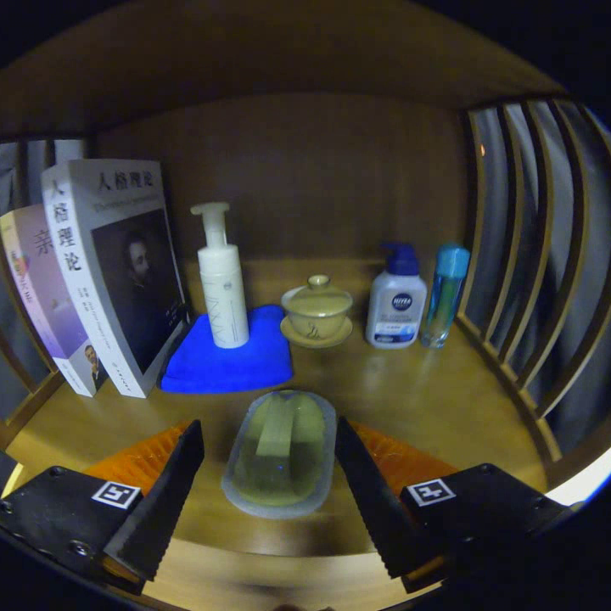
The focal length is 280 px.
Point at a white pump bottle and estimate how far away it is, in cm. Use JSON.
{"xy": [219, 257], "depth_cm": 26.0}
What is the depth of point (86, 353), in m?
0.248
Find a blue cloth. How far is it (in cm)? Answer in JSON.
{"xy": [211, 370], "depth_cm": 26.3}
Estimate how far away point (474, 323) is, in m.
0.296
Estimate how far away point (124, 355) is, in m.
0.227
